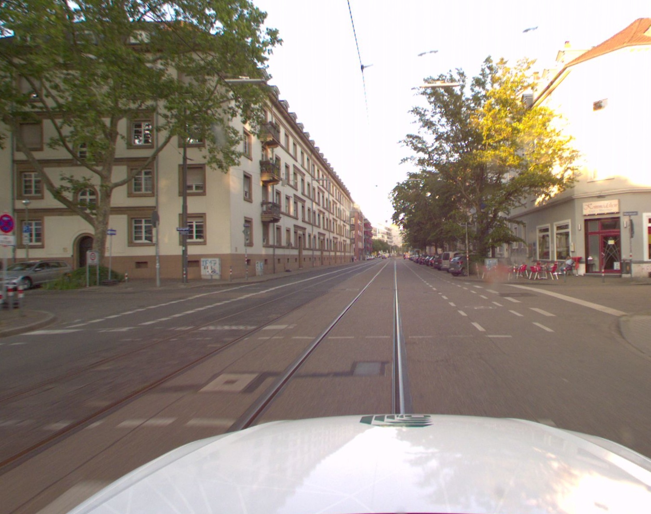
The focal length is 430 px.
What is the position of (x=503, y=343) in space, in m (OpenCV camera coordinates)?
(3.00, 1.44, 6.90)

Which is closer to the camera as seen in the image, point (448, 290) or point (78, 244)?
point (448, 290)

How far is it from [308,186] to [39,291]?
3596cm

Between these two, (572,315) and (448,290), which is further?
(448,290)

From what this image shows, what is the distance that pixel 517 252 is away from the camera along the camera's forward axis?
1382 inches

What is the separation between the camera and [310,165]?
183 feet

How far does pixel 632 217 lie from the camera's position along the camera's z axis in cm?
1883

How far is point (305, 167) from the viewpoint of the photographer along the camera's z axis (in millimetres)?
52210

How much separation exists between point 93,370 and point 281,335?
3096mm

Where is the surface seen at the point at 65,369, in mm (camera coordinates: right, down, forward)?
(-3585, 1556, 6733)

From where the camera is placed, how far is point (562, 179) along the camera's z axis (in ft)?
71.6

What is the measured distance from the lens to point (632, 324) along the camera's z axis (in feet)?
26.3

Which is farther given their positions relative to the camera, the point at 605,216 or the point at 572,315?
the point at 605,216

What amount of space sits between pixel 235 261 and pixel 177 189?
581cm

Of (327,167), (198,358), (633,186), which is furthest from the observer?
(327,167)

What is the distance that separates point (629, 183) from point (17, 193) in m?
37.2

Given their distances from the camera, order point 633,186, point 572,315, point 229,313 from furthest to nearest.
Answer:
point 633,186 → point 229,313 → point 572,315

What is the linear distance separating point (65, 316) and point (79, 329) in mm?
3143

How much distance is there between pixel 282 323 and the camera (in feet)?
33.2

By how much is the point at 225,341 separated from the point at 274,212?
28030 millimetres

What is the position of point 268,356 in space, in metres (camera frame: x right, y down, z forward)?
(-0.82, 1.48, 6.79)

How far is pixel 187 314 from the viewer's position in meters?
12.9

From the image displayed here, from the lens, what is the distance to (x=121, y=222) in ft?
99.2
